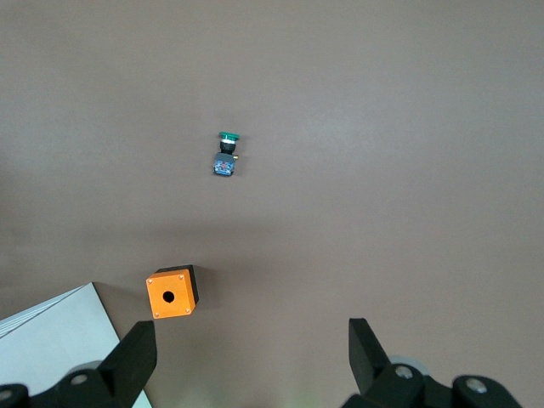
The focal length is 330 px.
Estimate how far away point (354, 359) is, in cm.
13.8
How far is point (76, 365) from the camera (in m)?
0.538
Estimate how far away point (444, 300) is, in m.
0.660
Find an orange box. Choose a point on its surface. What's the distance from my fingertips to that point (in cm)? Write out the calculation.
Where the fingertips would meet: at (252, 325), depth ≈ 16.4 cm
Orange box: at (172, 291), depth ≈ 60.2 cm
Ahead = object depth − fingertip depth = 60.2 − 16.4 = 43.8 cm
Right of the fingertips ≈ -17.5 cm
Down from the fingertips ≈ 9.8 cm
Distance = √(ahead² + right² + down²) = √(43.8² + (-17.5)² + 9.8²) = 48.2 cm
